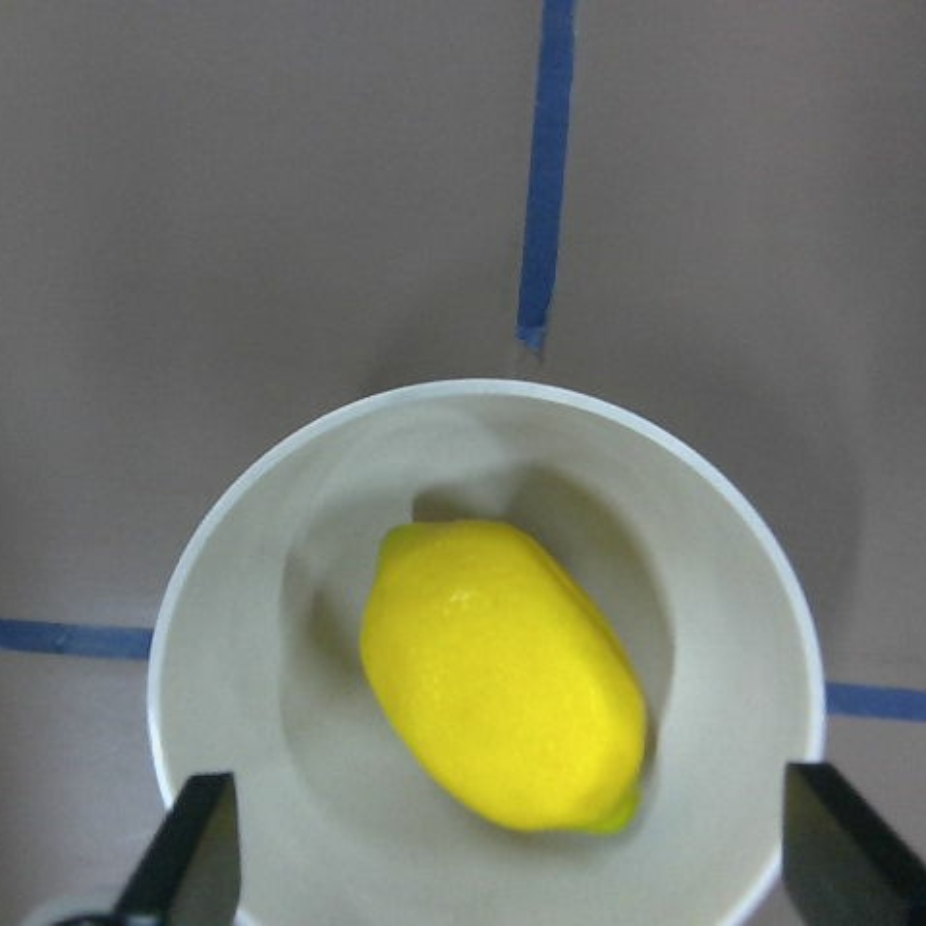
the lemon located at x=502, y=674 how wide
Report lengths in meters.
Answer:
0.058
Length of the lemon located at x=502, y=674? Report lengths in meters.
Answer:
0.096
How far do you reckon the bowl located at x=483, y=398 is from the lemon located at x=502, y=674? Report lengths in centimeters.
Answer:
6.6
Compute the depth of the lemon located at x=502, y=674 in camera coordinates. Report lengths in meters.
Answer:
0.211
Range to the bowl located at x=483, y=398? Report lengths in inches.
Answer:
7.6
